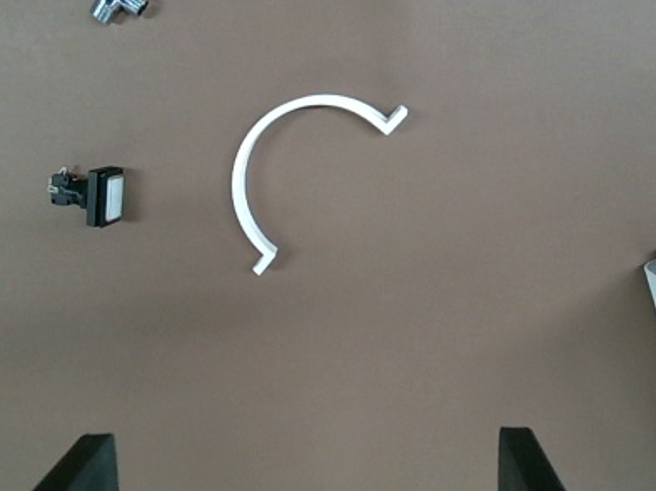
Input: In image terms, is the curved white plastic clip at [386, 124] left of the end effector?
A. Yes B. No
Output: B
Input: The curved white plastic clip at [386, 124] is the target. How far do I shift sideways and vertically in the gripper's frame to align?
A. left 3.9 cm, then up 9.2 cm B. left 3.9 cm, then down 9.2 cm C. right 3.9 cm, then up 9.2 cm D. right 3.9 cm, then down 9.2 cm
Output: C
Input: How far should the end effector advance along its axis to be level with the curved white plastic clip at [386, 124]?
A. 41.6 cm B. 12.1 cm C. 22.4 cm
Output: A
